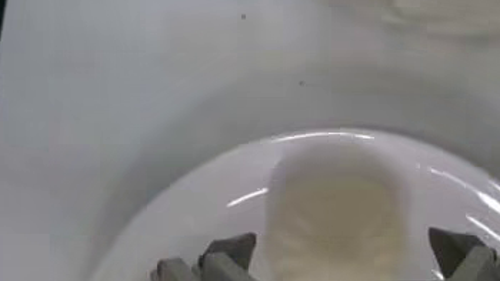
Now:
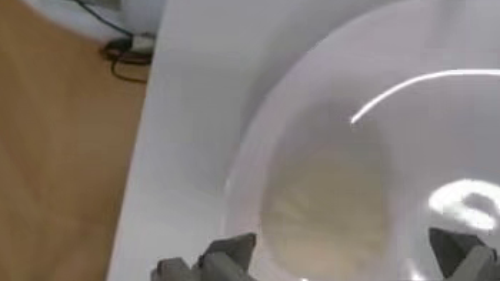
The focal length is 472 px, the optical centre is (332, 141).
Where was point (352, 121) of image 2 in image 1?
out of view
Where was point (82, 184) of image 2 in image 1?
out of view
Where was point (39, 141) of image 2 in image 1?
out of view
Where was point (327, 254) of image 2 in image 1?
out of view
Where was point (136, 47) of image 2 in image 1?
hidden
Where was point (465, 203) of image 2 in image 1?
out of view
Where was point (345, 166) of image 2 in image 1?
out of view
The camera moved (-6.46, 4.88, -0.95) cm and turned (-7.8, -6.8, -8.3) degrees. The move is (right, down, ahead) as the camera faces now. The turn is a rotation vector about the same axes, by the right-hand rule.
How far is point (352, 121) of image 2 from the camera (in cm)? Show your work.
In image 1: out of view, so can't triangulate
Depth ≈ 30.5 cm
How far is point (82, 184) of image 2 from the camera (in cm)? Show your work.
In image 1: out of view, so can't triangulate
Depth ≈ 114.0 cm
